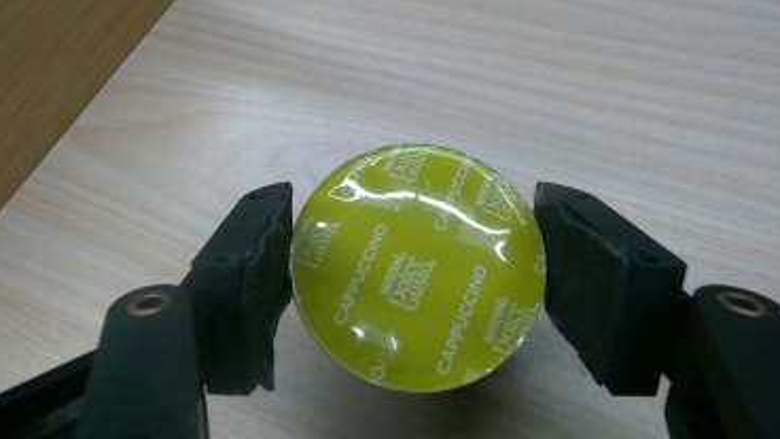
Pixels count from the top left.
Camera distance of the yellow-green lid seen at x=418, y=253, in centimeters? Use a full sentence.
Seen from the camera, the yellow-green lid seen at x=418, y=253 lies at a depth of 8 centimeters.
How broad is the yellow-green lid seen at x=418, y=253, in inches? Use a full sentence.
For the yellow-green lid seen at x=418, y=253, the width is 2 inches.
